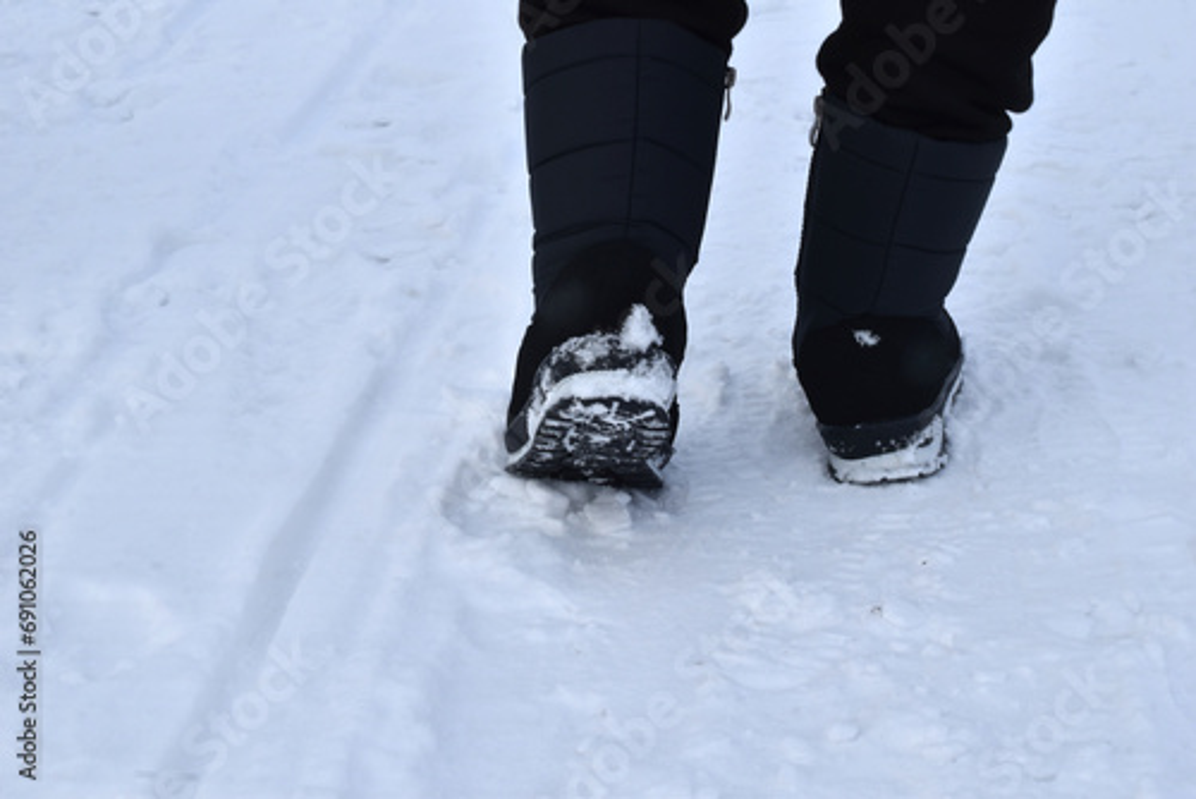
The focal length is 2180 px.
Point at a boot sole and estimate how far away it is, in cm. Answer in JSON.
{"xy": [599, 443], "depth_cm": 138.3}
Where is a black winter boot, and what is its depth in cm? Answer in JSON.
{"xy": [611, 245], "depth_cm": 139.8}
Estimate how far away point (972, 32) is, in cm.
137.7
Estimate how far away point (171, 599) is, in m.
1.36
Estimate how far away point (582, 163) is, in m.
1.41
